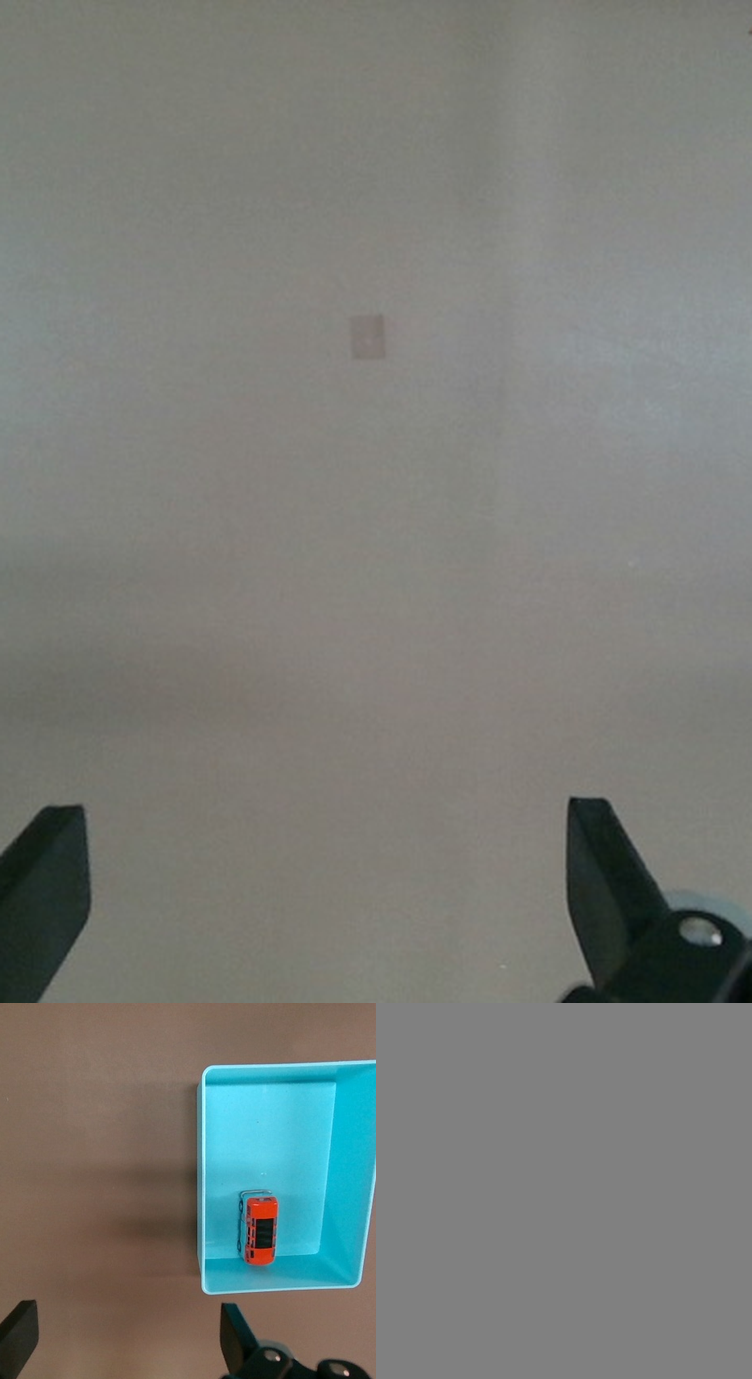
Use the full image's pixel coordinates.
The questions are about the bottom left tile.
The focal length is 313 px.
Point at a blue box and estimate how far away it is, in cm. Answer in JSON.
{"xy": [347, 1172], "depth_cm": 46.6}
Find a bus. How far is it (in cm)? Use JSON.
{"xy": [261, 1232], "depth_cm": 48.3}
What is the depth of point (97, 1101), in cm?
48.7
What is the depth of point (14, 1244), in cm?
54.3
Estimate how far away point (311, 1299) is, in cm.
58.1
